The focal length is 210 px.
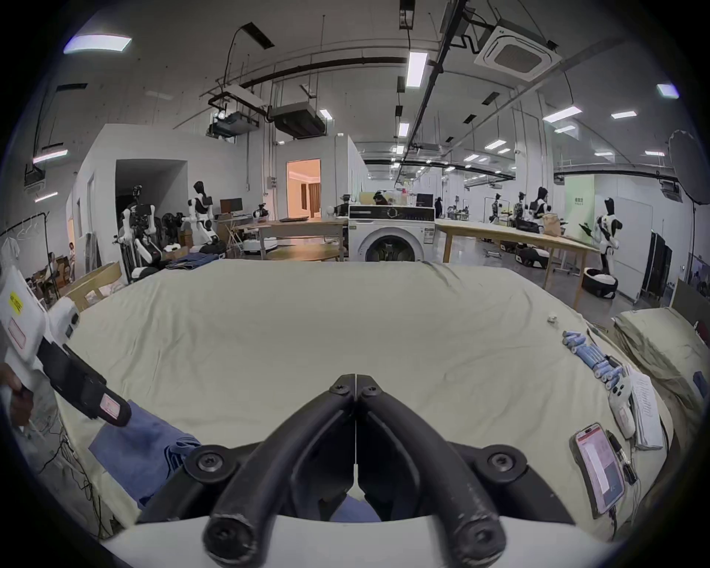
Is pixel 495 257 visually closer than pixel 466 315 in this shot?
No

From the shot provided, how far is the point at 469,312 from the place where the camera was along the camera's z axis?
511 millimetres

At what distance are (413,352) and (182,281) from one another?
3.196 ft

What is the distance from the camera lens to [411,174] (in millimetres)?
7004

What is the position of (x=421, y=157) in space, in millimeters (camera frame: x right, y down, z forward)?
(2591, -4903, 6962)

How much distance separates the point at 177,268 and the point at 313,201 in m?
6.423

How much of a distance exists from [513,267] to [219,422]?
420.7 cm

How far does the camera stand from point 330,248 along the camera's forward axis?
204.9cm

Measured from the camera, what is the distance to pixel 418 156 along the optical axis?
274.02 inches

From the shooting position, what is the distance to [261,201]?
5.500 metres

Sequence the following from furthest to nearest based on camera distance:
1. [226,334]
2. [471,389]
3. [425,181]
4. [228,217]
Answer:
1. [425,181]
2. [228,217]
3. [226,334]
4. [471,389]

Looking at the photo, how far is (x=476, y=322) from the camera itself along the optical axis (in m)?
0.464

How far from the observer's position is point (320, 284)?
0.724 metres

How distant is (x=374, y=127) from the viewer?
23.079ft

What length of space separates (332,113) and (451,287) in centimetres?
931.7

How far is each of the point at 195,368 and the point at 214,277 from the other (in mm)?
604

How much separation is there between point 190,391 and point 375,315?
0.431m

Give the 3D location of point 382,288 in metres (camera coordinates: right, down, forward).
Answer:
(0.092, 0.014, 0.686)

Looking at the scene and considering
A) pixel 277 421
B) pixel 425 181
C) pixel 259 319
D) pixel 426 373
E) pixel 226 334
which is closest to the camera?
pixel 277 421

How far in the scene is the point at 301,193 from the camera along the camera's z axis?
6569 mm

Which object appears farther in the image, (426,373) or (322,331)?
(322,331)

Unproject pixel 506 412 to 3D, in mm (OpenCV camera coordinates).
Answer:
(227, 192, 221)

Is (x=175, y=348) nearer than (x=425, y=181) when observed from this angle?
Yes
